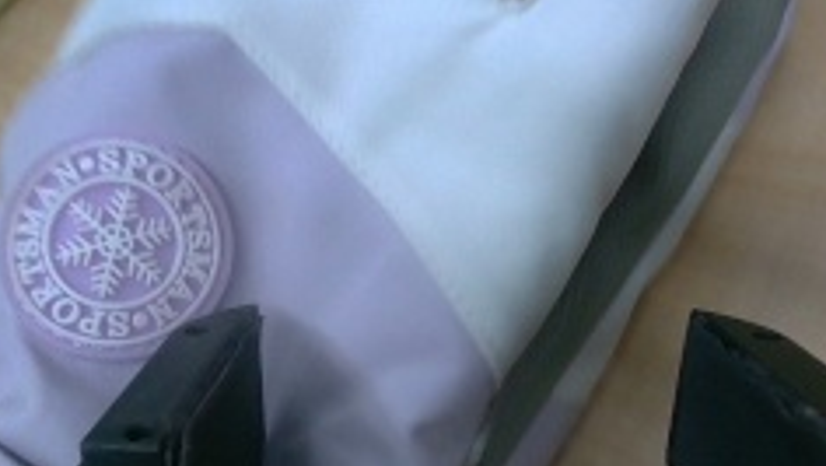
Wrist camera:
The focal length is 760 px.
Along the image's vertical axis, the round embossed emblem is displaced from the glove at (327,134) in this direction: down.
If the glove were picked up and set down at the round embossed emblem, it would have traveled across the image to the left.
